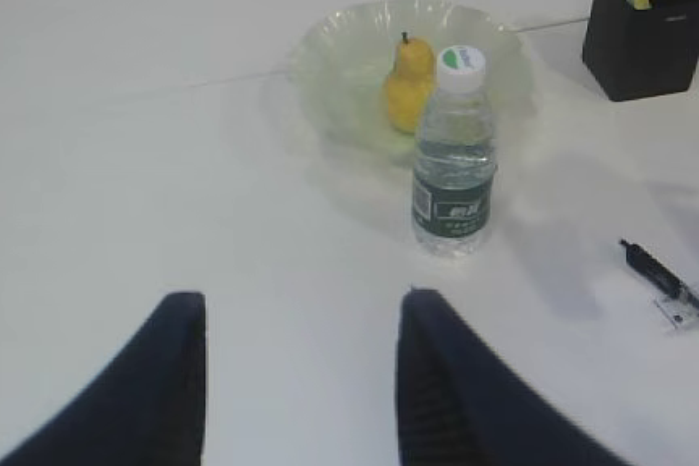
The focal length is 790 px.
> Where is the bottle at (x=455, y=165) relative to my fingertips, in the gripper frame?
11.3 cm right, 14.3 cm down, 40.8 cm forward
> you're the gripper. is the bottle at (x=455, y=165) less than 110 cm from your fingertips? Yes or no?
yes
